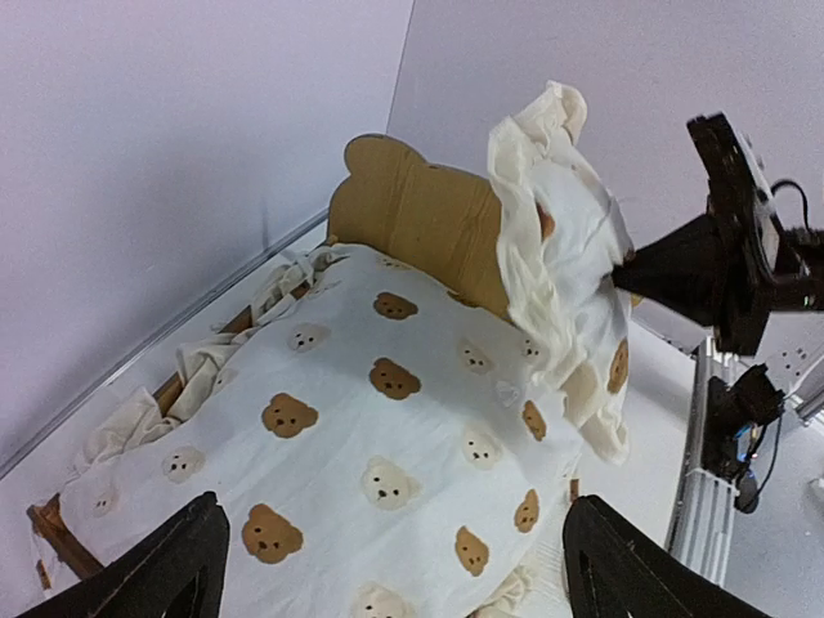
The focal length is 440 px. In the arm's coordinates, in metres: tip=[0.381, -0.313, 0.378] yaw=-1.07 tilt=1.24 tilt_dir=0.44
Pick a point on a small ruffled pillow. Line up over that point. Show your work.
Small ruffled pillow: pixel (561, 241)
Where the gripper would land: (344, 602)
Error right in the image ≈ 0.088 m
Error up in the image ≈ 0.148 m
Image right, in the arm's axes = (cos(yaw), sin(yaw)) = (cos(-1.07), sin(-1.07)) = (0.480, -0.877)
Image up, in the arm's axes = (-sin(yaw), cos(yaw)) = (0.877, 0.480)
Move = error right × image right + error up × image up = 0.088 × (0.480, -0.877) + 0.148 × (0.877, 0.480) = (0.172, -0.006) m
Target = tip + move = (0.381, -0.313) + (0.172, -0.006) = (0.553, -0.319) m
Distance to move = √(0.172² + (-0.006)²) = 0.172 m
Lined up before moving (within 0.02 m)? 0.172 ≥ 0.02, so no
